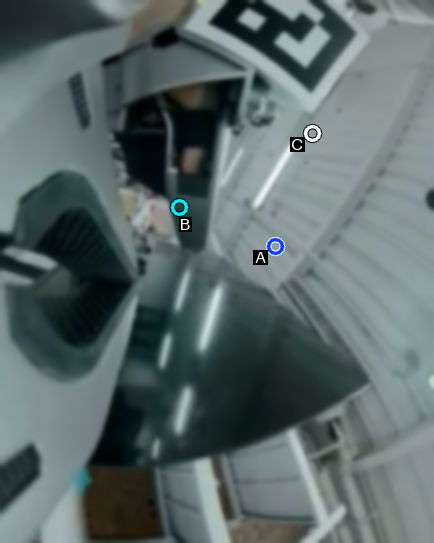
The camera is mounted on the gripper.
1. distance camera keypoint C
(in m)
Close to 2.43m.
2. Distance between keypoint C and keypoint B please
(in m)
Looks like 3.85m.
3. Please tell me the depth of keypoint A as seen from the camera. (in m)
I'd estimate 2.63m.
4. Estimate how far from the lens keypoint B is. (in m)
Around 0.10m.
